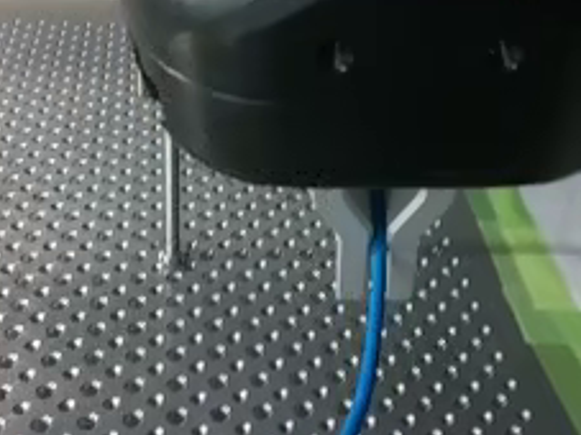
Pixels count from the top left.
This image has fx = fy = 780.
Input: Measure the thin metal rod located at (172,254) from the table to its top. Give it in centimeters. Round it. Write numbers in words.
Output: seven centimetres
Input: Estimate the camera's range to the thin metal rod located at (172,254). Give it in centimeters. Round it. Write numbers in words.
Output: forty-five centimetres
